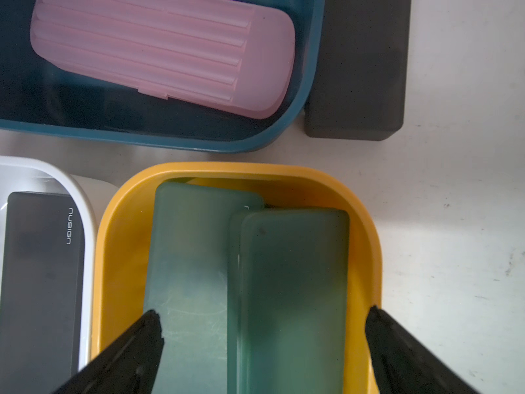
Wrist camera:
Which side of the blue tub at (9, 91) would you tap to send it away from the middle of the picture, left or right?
right
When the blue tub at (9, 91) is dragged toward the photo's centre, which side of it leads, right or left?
right
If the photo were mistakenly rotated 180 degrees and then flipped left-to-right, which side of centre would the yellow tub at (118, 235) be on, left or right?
left
